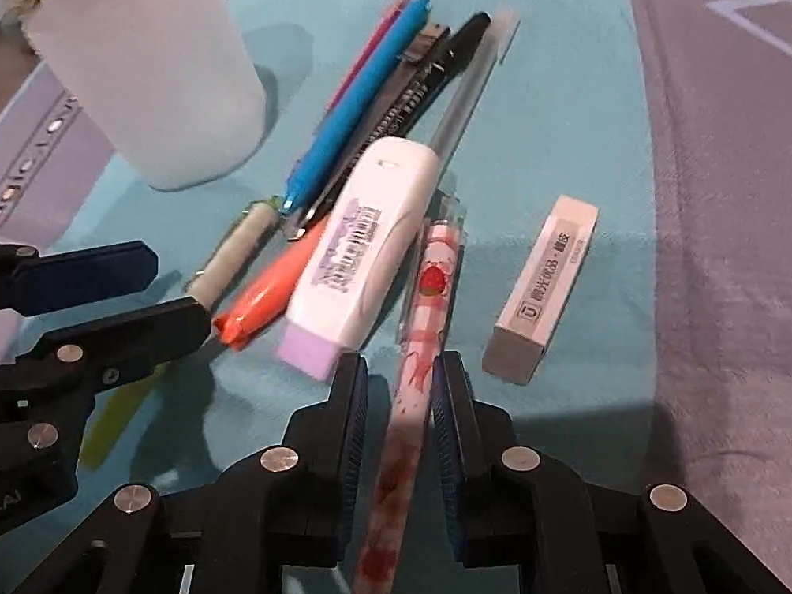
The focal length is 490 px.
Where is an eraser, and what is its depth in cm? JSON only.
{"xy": [526, 323], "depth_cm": 13.5}
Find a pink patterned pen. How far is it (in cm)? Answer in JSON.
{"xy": [421, 337], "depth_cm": 13.7}
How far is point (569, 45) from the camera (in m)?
0.210
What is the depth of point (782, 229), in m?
0.145
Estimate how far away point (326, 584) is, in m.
0.112
